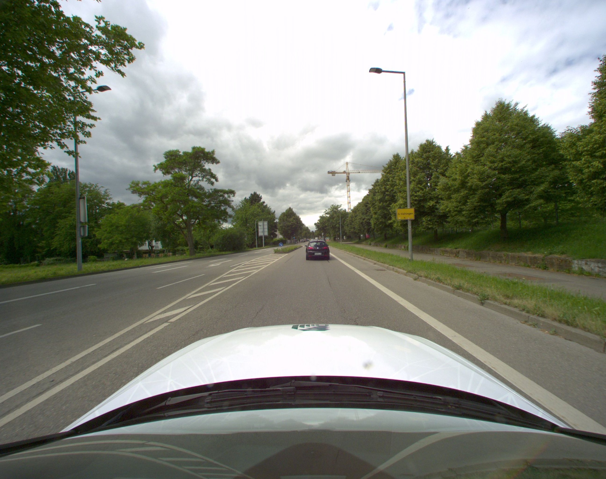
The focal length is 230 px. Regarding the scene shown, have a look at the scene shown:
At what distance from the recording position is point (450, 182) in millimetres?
15924

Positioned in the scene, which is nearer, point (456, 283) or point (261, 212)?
point (456, 283)

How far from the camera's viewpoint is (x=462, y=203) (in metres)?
15.4

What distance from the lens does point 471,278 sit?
21.2ft

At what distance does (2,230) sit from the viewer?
193ft

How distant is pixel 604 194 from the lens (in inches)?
296

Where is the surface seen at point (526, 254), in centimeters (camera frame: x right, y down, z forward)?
(1188, 89, 1228)

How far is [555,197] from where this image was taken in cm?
1348

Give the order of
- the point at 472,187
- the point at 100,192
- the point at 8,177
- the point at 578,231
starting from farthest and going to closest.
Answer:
the point at 100,192 > the point at 472,187 > the point at 578,231 > the point at 8,177

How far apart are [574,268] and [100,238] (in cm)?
7165

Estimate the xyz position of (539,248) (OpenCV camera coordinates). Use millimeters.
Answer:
(12587, 568, 12272)

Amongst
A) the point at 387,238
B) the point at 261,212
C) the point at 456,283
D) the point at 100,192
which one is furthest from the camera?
the point at 100,192

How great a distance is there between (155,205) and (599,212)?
108 feet

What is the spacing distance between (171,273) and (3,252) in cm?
8741

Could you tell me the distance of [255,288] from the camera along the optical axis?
6.90 m

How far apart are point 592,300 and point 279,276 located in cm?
823

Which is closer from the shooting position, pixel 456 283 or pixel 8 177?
pixel 456 283

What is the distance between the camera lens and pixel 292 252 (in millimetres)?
26676

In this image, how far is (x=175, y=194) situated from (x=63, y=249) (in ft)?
191

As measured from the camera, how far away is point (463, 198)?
15322mm

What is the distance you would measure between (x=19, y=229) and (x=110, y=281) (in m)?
92.9

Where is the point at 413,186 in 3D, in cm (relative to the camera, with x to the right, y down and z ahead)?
(1013, -487, 2170)

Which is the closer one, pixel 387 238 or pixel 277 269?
pixel 277 269
